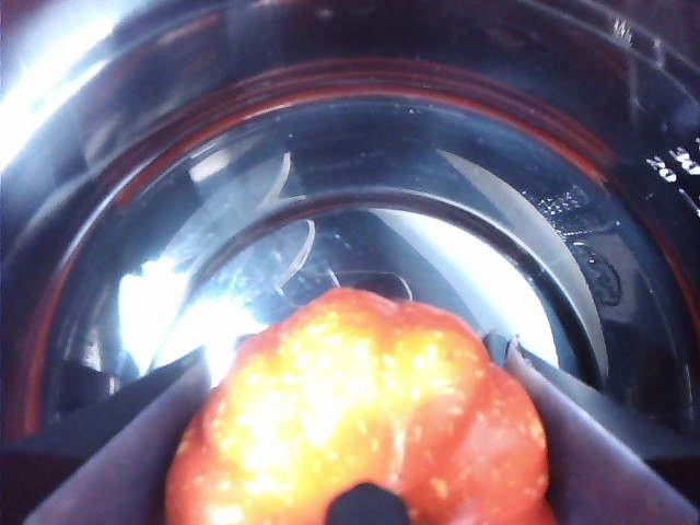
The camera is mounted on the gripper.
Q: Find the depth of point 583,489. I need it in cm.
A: 9.1
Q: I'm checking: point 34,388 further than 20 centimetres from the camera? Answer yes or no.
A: no
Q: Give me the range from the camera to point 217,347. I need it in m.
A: 0.126
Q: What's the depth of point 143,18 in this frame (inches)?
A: 4.0
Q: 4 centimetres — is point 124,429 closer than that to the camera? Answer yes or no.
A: no
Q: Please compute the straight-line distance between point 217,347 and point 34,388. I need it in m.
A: 0.053
